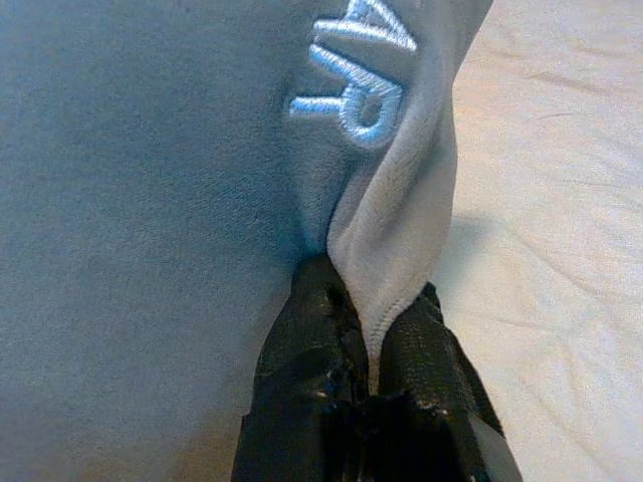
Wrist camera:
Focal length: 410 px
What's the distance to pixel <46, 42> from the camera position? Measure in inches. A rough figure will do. approximately 3 in
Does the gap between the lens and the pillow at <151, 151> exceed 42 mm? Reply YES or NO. YES
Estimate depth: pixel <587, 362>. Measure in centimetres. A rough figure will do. approximately 25 cm
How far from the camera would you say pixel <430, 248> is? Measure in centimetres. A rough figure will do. approximately 8 cm
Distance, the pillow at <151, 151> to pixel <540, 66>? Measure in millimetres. approximately 694 mm
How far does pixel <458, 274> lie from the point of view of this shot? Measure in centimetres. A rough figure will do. approximately 31 cm
